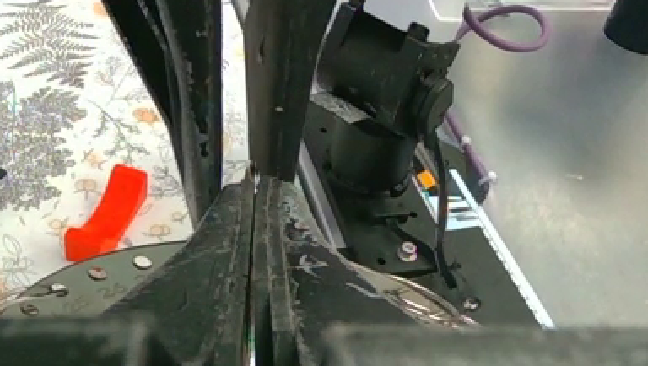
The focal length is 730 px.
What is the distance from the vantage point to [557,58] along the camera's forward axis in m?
0.771

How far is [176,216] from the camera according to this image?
51.7 cm

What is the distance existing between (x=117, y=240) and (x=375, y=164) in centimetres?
18.8

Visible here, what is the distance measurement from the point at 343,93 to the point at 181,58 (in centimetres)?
35.2

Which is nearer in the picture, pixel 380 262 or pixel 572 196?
pixel 380 262

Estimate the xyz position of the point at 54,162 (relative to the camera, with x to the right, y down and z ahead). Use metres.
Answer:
(-0.203, -0.015, 0.534)

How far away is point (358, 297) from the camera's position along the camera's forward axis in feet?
0.288

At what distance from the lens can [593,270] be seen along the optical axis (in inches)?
21.67

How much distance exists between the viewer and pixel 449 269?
0.519 meters

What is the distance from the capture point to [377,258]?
509mm

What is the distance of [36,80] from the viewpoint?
601 mm

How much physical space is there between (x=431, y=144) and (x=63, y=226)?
254 mm

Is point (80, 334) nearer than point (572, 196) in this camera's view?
Yes

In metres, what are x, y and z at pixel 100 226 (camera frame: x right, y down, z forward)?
(-0.150, 0.029, 0.481)

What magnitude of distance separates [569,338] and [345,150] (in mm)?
497

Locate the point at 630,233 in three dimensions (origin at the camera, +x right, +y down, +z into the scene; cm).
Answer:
(23.7, 3.8, 58.7)

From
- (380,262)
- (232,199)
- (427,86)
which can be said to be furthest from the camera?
(380,262)

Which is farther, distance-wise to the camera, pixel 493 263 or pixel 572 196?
pixel 572 196

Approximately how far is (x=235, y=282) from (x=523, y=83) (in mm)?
676

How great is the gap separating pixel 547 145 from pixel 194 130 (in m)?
0.554

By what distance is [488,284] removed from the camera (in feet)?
1.703

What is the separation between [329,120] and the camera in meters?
0.602

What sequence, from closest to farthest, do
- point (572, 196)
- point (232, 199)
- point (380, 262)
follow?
1. point (232, 199)
2. point (380, 262)
3. point (572, 196)
